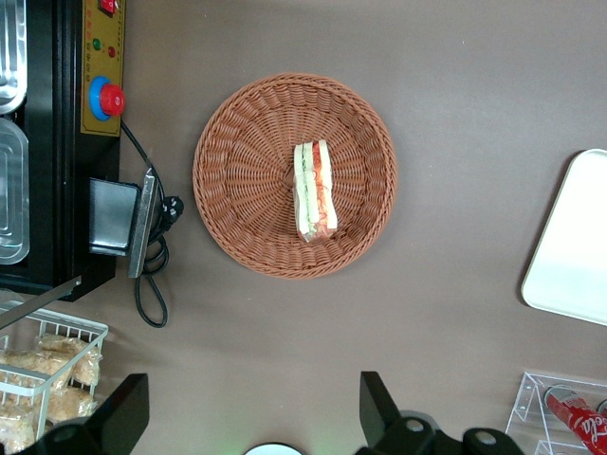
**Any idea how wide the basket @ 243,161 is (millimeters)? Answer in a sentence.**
In reality, the basket @ 243,161 is 288 millimeters wide.

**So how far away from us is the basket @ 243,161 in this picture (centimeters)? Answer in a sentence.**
Along the camera's viewing axis, the basket @ 243,161 is 55.9 centimeters out.

